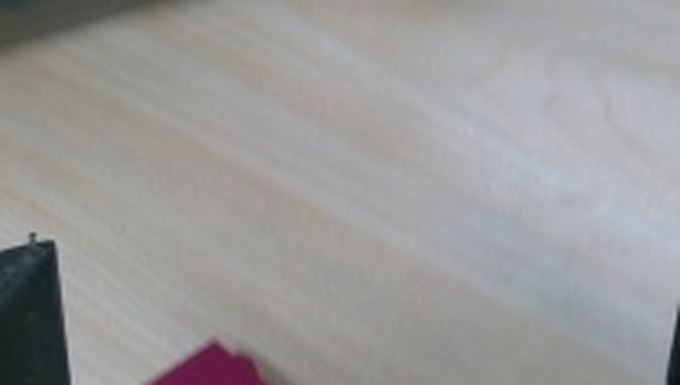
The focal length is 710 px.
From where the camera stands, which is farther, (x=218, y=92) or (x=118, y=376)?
(x=218, y=92)

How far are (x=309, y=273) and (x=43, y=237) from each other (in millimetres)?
75

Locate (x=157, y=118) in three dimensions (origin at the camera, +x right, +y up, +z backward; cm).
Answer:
(-5.3, 2.1, -20.1)

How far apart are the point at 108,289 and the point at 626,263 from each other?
130 mm

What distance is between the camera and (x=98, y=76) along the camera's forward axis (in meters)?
0.209

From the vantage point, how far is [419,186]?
186 millimetres

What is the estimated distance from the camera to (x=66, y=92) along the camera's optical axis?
8.17 inches

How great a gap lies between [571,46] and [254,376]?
12.4 cm

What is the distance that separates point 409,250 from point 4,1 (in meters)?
0.151

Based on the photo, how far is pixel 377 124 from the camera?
0.638ft

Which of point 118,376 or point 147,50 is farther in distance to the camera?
point 147,50

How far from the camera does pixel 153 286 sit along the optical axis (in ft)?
0.591

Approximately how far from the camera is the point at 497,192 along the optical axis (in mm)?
183

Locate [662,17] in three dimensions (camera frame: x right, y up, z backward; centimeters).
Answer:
(8.9, 4.8, -20.1)

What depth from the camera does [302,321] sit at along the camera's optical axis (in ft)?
0.569

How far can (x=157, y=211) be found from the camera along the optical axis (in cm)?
18.9

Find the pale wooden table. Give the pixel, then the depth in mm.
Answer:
[522, 163], 186 mm
